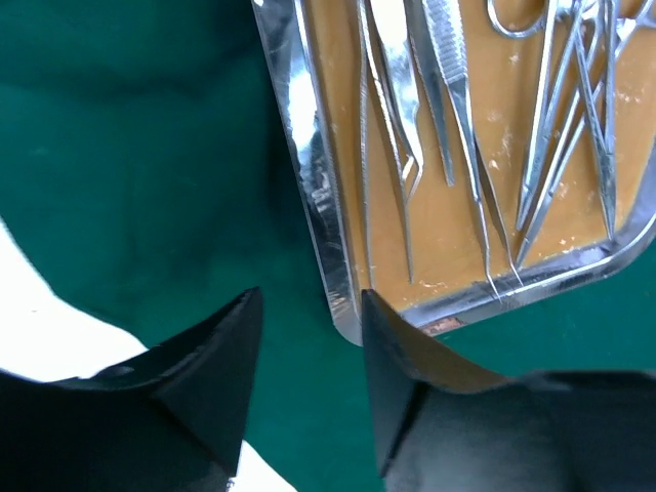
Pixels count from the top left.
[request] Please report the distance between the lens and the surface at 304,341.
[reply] 8.1 inches
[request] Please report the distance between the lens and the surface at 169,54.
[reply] 4.8 inches
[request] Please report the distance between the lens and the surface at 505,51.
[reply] 5.8 inches
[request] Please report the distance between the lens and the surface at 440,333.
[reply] 8.5 inches
